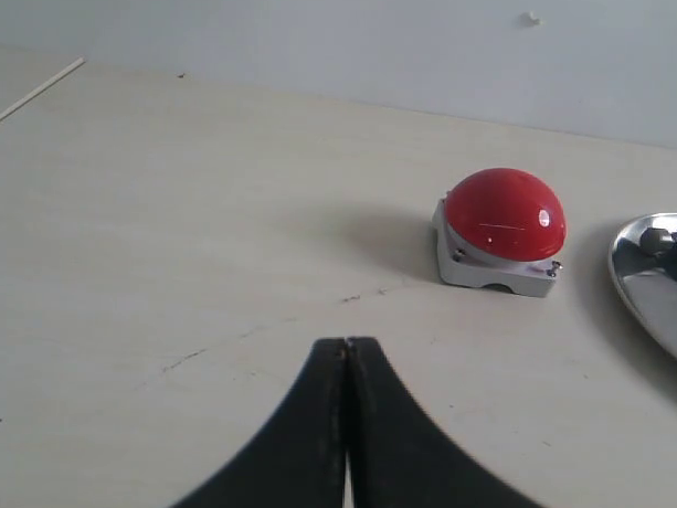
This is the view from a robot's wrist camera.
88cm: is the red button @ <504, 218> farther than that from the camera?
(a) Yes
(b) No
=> b
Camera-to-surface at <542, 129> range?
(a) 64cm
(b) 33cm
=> a
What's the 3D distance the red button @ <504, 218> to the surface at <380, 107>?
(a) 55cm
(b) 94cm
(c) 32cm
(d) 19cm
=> c
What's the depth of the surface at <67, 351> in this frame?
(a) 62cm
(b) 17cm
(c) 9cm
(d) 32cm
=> d
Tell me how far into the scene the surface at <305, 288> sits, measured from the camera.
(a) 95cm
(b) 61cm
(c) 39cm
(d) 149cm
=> c
